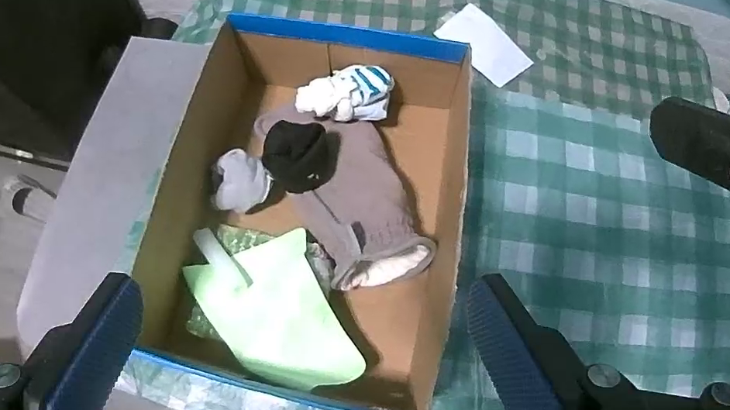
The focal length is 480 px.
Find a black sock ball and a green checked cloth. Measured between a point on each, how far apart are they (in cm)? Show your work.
Black sock ball: at (297, 153), depth ≈ 39.6 cm
Green checked cloth: at (615, 215), depth ≈ 40.9 cm
Offset across the image ≈ 33.2 cm
Depth offset = 40.9 − 39.6 = 1.3 cm
Distance = √(offset across the image² + depth offset²) = √(33.2² + 1.3²) = 33.2 cm
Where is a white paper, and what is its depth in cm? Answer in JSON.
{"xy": [483, 45], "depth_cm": 89.1}
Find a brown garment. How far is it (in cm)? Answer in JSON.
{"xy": [367, 208], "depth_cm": 39.1}
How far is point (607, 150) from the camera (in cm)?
44.0
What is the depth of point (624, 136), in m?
0.44
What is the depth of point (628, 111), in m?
0.81
